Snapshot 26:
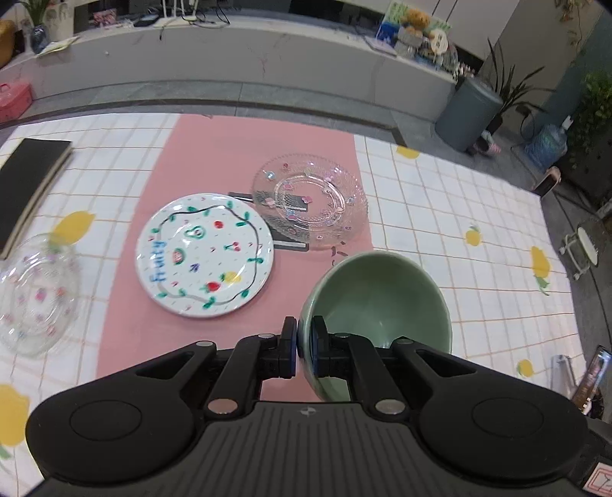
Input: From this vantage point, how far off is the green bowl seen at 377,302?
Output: 183 millimeters
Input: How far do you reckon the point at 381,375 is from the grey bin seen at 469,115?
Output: 1540 millimeters
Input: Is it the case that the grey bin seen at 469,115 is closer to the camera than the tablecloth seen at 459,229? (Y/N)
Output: N
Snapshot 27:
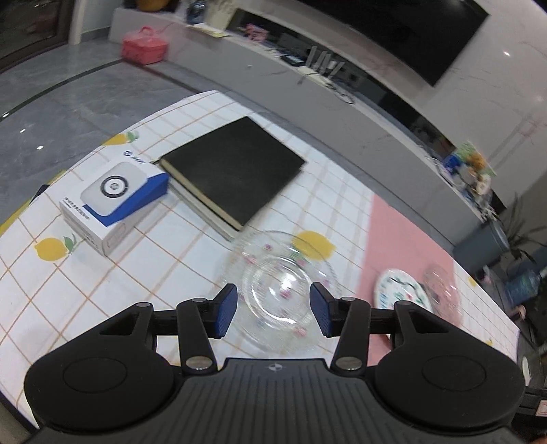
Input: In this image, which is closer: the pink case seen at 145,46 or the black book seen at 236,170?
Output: the black book
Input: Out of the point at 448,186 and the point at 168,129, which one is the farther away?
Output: the point at 448,186
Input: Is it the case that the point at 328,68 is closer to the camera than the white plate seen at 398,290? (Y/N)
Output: N
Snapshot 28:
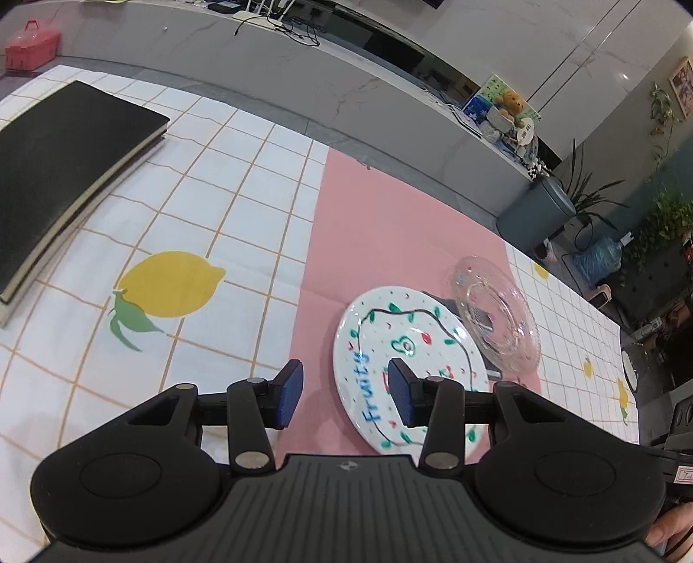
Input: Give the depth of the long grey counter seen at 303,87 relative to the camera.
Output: 1088 millimeters
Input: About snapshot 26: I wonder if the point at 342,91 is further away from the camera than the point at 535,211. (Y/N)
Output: Y
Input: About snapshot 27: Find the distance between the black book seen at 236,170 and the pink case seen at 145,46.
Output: 1488 millimeters
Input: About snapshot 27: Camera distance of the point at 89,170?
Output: 259 millimeters
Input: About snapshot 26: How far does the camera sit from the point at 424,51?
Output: 1138 millimeters
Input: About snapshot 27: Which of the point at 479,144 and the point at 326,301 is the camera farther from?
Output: the point at 479,144
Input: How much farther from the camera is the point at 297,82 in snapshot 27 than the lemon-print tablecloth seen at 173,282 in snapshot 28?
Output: 1061 millimeters
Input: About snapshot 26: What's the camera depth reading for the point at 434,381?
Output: 67 millimeters
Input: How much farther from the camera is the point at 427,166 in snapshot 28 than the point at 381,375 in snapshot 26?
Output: 1313 millimeters
